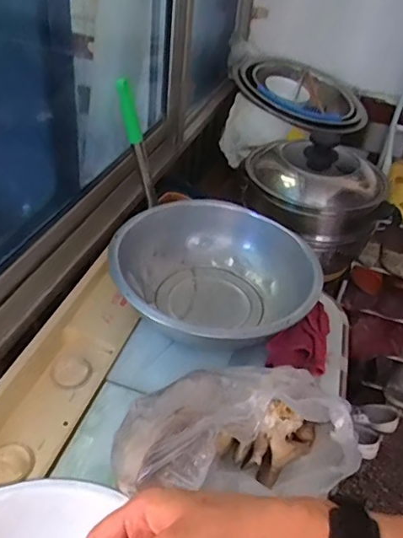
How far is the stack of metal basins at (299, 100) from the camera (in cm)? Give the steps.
Edge pixels: (234, 67), (366, 123)
Physical size ~ 38.8 cm
Size in pixels = sqrt((366 - 234)**2 + (123 - 67)**2) = 143 px
Focal length ~ 520 px
Distance from the camera = focal length * physical size / size in pixels = 520 * 38.8 / 143 = 141.1 cm
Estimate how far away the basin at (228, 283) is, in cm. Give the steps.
Edge pixels: (110, 273), (322, 273)
Physical size ~ 34.6 cm
Size in pixels = 322 - 110 = 212 px
Distance from the camera = focal length * physical size / size in pixels = 520 * 34.6 / 212 = 84.9 cm
